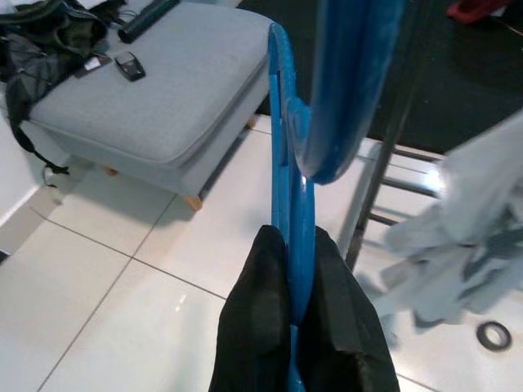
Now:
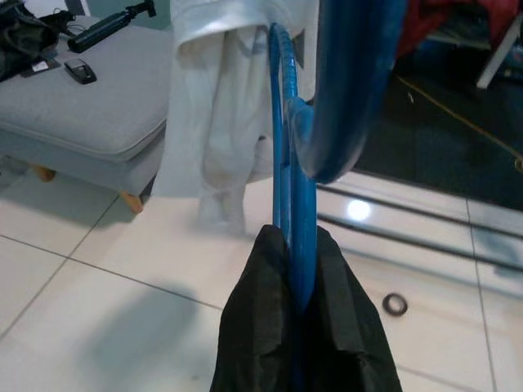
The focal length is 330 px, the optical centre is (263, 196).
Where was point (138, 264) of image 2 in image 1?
[197, 267]
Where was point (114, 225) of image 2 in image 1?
[174, 224]
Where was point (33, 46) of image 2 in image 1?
[84, 42]
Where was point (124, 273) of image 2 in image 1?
[184, 276]
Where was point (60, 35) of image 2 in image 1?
[111, 25]
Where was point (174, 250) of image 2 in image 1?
[233, 253]
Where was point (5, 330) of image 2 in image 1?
[80, 327]
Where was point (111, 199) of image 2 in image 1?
[171, 195]
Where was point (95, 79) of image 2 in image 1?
[144, 75]
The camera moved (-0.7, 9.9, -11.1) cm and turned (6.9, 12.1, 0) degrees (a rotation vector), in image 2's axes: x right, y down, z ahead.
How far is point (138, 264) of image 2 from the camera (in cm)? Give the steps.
Same point in image 1: (197, 267)
Lens distortion: small
Corrected for the turn = (197, 267) rotated by (-6.9, -12.1, 0) degrees = (116, 317)
Disparity in y = 317 - 264 = 53 px
Pixels from centre = 317 - 196 = 121 px
Depth = (focal length · move down - pixels from centre · move ahead) / disparity = (330 · 9.9 - 121 · (-11.1)) / 53 = (3267 - (-1343.1)) / 53 = 4610.1 / 53 = 87.0 cm
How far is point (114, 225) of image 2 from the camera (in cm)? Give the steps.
Same point in image 1: (174, 224)
Lens distortion: small
Corrected for the turn = (174, 224) rotated by (-6.9, -12.1, 0) degrees = (91, 269)
Disparity in y = 269 - 225 = 44 px
Pixels from centre = 269 - 196 = 73 px
Depth = (focal length · move down - pixels from centre · move ahead) / disparity = (330 · 9.9 - 73 · (-11.1)) / 44 = (3267 - (-810.3)) / 44 = 4077.3 / 44 = 92.7 cm
